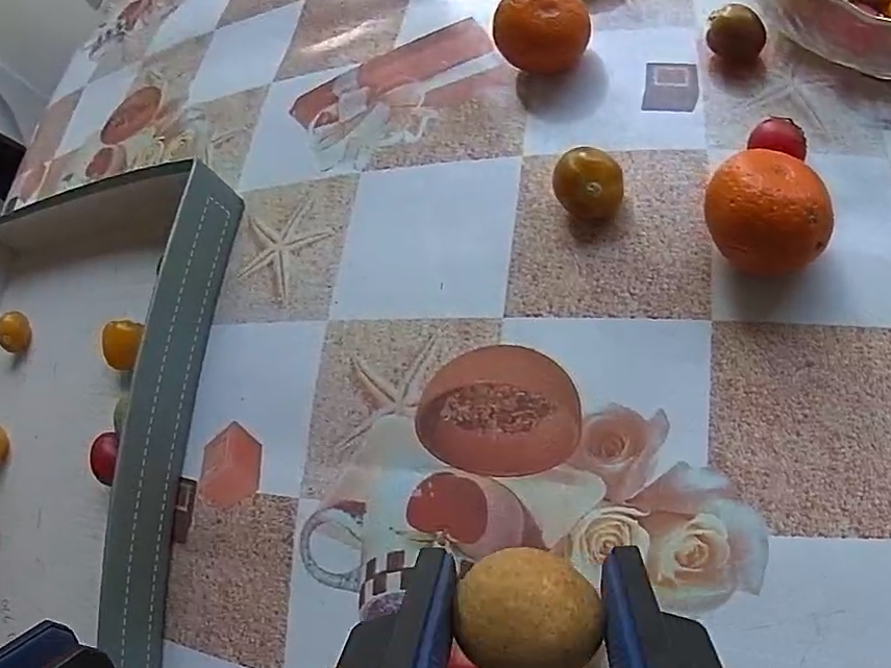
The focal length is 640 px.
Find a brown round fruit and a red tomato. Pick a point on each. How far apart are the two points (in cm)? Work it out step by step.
Brown round fruit: pixel (584, 177), depth: about 18.7 cm
Red tomato: pixel (775, 135), depth: about 17.8 cm
Gap across the image: about 6.3 cm
Depth gap = 18.7 - 17.8 = 0.9 cm
Straight-line distance = sqrt(gap across the image^2 + depth gap^2) = sqrt(6.3^2 + 0.9^2) = 6.4 cm
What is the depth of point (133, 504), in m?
0.195
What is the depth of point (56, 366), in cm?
25.5
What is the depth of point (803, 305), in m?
0.180
